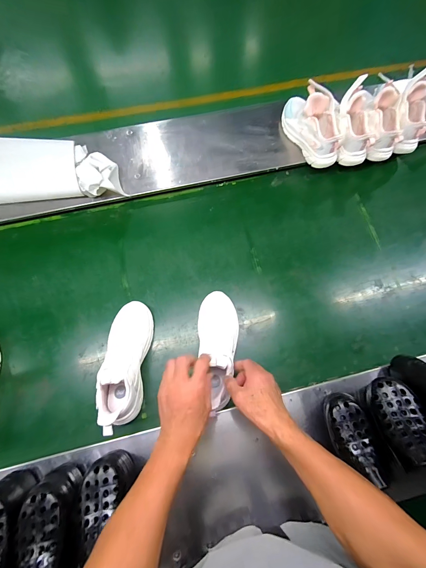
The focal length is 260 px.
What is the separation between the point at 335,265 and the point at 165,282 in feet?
1.476

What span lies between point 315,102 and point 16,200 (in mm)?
820

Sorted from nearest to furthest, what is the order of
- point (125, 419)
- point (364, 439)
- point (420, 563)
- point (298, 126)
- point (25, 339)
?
point (420, 563) < point (364, 439) < point (125, 419) < point (25, 339) < point (298, 126)

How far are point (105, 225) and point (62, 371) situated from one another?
37.0 cm

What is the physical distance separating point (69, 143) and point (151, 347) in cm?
56.5

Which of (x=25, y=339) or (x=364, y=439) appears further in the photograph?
(x=25, y=339)

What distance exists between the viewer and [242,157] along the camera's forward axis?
29.53 inches

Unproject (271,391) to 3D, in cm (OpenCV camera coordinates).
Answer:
(9.9, 18.1, 44.8)

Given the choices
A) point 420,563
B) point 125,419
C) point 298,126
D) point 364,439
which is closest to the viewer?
point 420,563

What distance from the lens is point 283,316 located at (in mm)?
647

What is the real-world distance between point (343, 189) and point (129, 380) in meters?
0.776

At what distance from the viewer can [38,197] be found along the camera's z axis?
0.689m

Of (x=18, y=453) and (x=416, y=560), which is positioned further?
(x=18, y=453)

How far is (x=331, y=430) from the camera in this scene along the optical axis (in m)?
0.477

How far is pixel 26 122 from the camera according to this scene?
6.007ft

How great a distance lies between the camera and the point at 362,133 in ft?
2.396

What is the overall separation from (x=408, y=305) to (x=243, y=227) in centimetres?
46.2

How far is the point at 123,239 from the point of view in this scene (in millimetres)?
692

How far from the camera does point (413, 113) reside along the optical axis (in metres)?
0.752

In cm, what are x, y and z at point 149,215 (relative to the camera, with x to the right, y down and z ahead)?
(-17.1, -18.4, 70.9)

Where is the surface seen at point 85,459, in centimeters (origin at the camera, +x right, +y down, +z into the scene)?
(-26.4, 36.1, 54.5)

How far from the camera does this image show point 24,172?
65.9 centimetres

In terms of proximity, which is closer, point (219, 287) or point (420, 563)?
point (420, 563)
